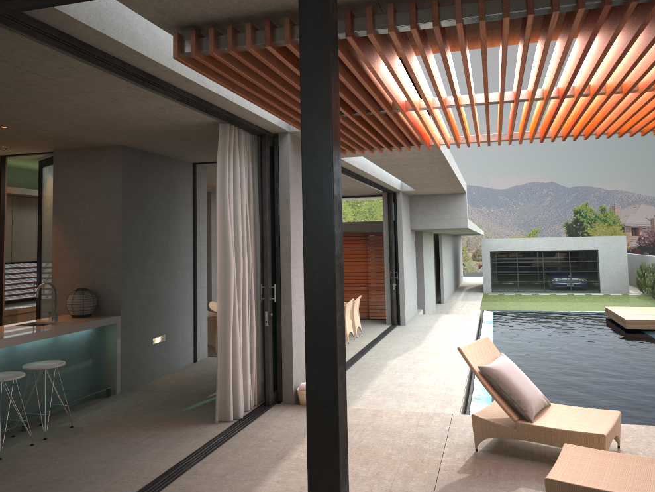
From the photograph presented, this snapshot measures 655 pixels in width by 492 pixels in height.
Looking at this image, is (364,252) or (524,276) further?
(524,276)

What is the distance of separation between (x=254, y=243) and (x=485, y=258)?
25653 mm

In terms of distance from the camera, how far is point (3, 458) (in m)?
4.94

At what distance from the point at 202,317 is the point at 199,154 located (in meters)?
2.59

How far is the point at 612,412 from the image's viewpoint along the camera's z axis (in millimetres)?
4939

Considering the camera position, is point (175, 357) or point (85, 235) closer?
point (85, 235)

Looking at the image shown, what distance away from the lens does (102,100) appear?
4.87m

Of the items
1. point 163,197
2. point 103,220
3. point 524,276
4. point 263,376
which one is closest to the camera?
point 263,376

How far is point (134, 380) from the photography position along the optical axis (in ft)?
24.0

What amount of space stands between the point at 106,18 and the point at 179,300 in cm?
548

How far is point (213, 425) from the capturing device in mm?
5722

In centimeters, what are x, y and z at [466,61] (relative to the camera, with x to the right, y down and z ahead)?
(83, -109, 341)

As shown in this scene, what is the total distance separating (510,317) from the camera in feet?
50.9

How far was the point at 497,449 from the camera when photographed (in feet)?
16.4

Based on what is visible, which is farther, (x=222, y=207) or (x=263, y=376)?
(x=263, y=376)

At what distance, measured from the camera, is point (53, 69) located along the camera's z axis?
4.00m

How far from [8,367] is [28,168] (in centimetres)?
434

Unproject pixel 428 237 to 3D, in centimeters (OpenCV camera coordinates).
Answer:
(347, -32, 2012)

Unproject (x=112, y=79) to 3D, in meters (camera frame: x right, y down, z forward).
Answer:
(-1.60, -1.24, 4.26)

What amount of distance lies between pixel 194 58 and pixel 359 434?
3.63 meters

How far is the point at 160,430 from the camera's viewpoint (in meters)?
5.61

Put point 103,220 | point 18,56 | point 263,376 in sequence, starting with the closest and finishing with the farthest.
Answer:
point 18,56 < point 263,376 < point 103,220

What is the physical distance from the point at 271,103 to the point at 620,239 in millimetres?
28472
